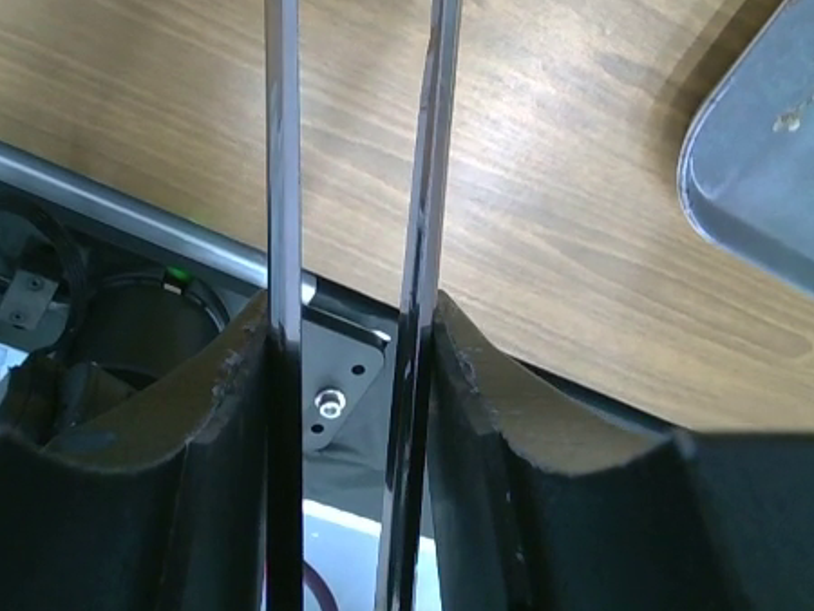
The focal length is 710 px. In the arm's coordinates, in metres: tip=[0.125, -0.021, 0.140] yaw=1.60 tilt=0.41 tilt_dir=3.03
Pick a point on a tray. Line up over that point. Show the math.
Tray: pixel (807, 159)
Going straight down, the gripper lands at: (334, 104)
Offset right in the image ≈ 0.193 m
Offset up in the image ≈ -0.028 m
Image right, in the arm's axes = (cos(yaw), sin(yaw)) = (cos(1.60), sin(1.60)) = (-0.029, 1.000)
Image up, in the arm's axes = (-sin(yaw), cos(yaw)) = (-1.000, -0.029)
Move = offset right × image right + offset up × image up = 0.193 × (-0.029, 1.000) + (-0.028) × (-1.000, -0.029) = (0.022, 0.194) m
Target = tip + move = (0.125, -0.021) + (0.022, 0.194) = (0.147, 0.173) m
Distance to move = √(0.022² + 0.194²) = 0.195 m
Already lined up (within 0.02 m)? 0.195 ≥ 0.02, so no
